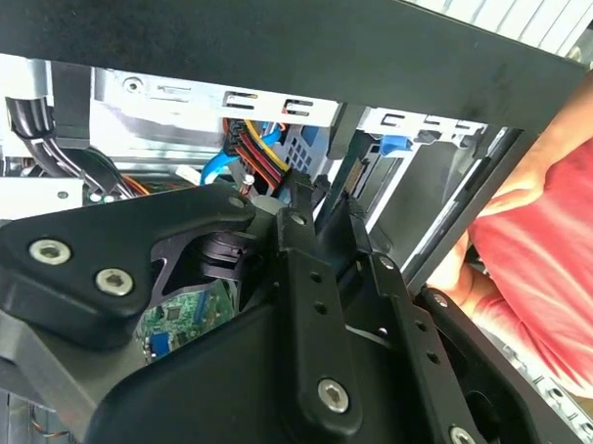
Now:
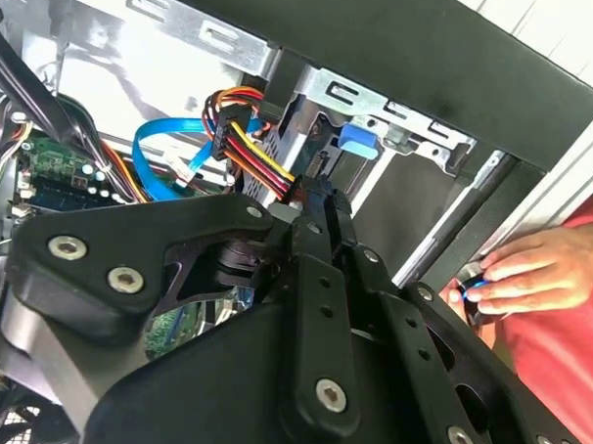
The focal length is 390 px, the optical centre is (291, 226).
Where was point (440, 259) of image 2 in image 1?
[461, 216]
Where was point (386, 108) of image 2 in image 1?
[425, 121]
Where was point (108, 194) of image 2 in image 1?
hidden
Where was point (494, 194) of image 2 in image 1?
[503, 159]
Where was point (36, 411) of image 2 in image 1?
hidden
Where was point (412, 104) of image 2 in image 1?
[445, 114]
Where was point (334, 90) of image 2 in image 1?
[386, 120]
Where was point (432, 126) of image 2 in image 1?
[458, 123]
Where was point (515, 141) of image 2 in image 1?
[520, 118]
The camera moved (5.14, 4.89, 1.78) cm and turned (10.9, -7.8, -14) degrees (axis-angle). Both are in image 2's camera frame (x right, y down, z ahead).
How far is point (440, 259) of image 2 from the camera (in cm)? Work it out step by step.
Same point in image 1: (461, 216)
Lens distortion: small
With the camera's turn undone = (461, 216) rotated by (-10.9, 7.8, 14) degrees = (521, 345)
Shift in y = 345 - 259 = 86 px
Pixels from centre = 345 - 226 = 119 px
Depth = (focal length * move down - pixels from centre * move ahead) / shift = (390 * 4.89 - 119 * 1.78) / 86 = (1907.1 - 211.82) / 86 = 1695.28 / 86 = 19.7 cm
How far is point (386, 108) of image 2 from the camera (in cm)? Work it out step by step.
Same point in image 1: (425, 121)
Lens distortion: small
With the camera's turn undone = (425, 121) rotated by (-10.9, 7.8, 14) degrees = (497, 236)
Shift in y = 236 - 108 = 128 px
Pixels from centre = 236 - 226 = 10 px
Depth = (focal length * move down - pixels from centre * move ahead) / shift = (390 * 4.89 - 10 * 1.78) / 128 = (1907.1 - 17.8) / 128 = 1889.3 / 128 = 14.8 cm
